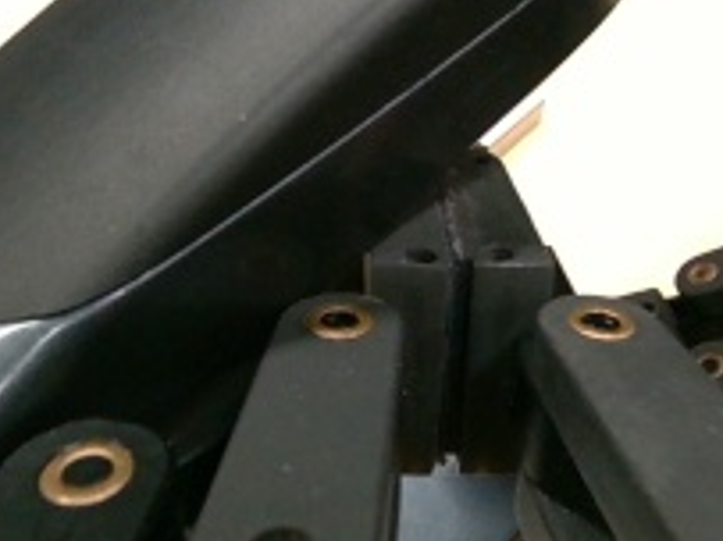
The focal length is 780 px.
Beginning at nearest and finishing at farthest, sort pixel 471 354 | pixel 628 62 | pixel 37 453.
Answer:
pixel 37 453 → pixel 471 354 → pixel 628 62

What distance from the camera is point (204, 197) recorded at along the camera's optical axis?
7.3 cm

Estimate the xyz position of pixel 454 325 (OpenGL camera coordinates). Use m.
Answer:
(0.010, -0.006, -0.087)

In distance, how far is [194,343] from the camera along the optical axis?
7.9cm

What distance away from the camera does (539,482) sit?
8.0 cm

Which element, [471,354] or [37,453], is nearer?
[37,453]

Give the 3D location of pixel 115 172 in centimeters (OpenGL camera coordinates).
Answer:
(-2.4, 1.0, -7.6)

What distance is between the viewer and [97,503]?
0.189 ft

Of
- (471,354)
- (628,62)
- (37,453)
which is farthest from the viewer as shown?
(628,62)

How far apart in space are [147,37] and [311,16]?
0.018 m

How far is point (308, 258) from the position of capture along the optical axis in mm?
82

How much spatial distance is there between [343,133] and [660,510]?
1.75 inches

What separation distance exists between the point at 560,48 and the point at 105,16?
52 millimetres

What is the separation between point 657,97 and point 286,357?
23.3cm

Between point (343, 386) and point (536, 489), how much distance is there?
27 millimetres

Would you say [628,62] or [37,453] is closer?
[37,453]

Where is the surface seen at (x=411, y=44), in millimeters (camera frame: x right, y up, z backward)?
(5, 23, -77)

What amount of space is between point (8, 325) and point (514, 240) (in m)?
0.052

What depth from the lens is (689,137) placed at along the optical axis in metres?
0.249

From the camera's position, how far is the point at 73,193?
0.076 metres

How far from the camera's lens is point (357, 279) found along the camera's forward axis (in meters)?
0.087

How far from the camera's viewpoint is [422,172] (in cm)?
8.4

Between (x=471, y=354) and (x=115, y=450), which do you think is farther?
(x=471, y=354)
